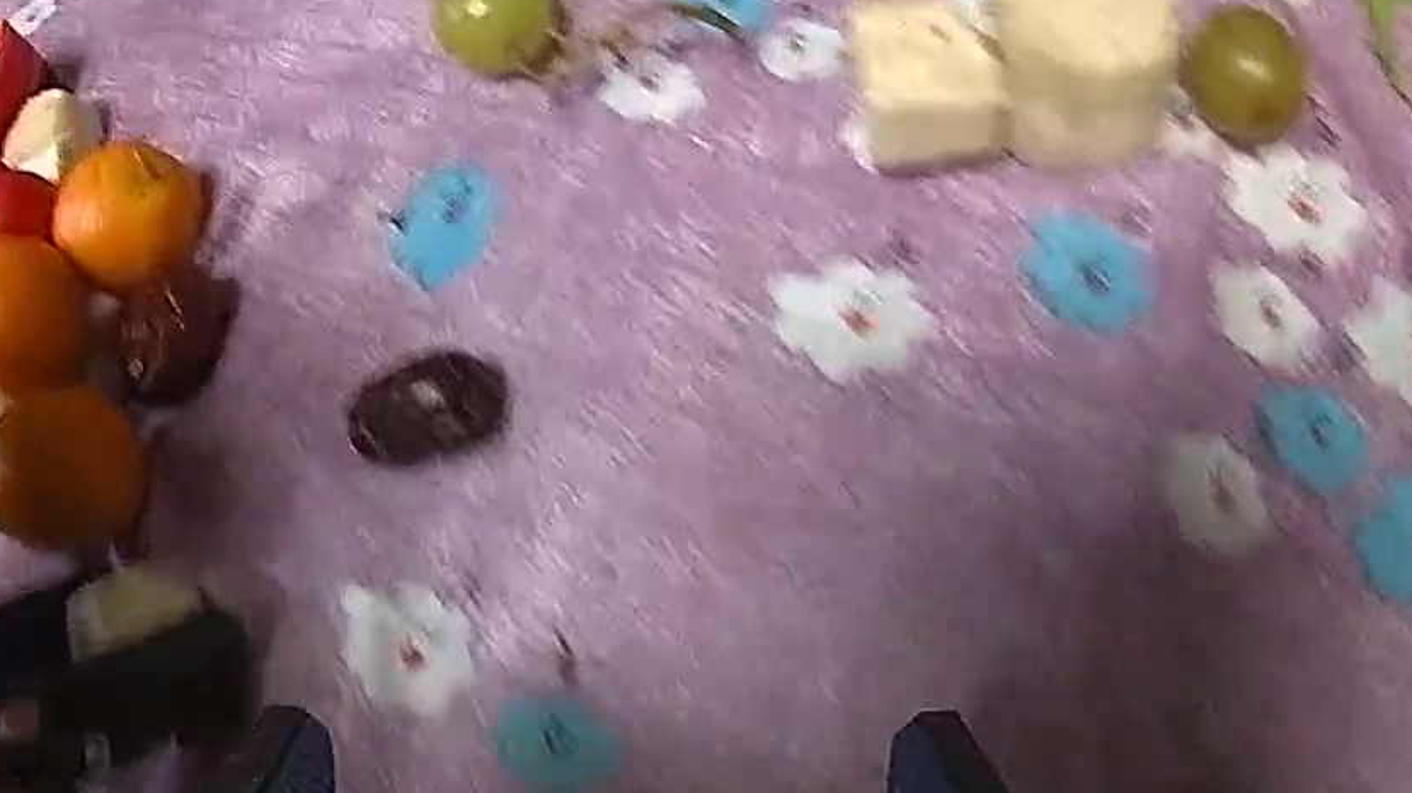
Set the gripper width for the lone date at (431, 404): how wide is it? No need to be exact. -> 19 millimetres.
Give the true size of the lone date at (431, 404) along its longest axis. No need to be exact. -> 31 millimetres.
nearer the camera? the purple cloth at (922, 579) or the lone date at (431, 404) -> The purple cloth.
Estimate the distance from the camera to the chunk at (130, 608). No need to be exact. -> 175 millimetres.
